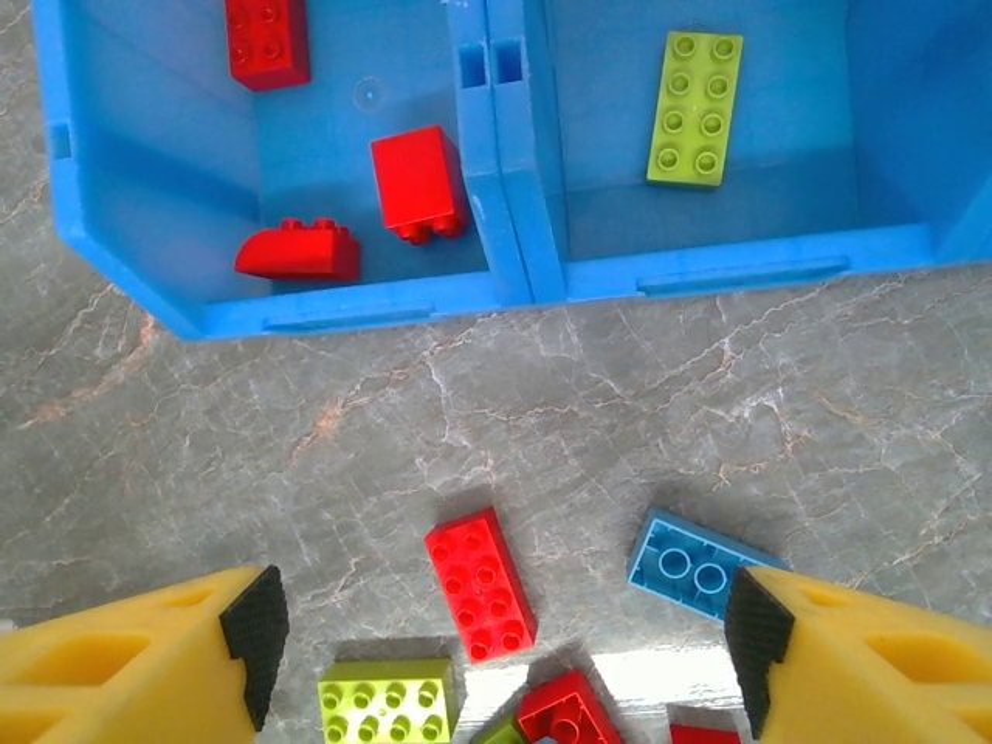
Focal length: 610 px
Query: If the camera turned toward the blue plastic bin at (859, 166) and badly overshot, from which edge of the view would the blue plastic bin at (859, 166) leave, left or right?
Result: left
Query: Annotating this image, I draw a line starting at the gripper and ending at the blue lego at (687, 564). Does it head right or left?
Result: right
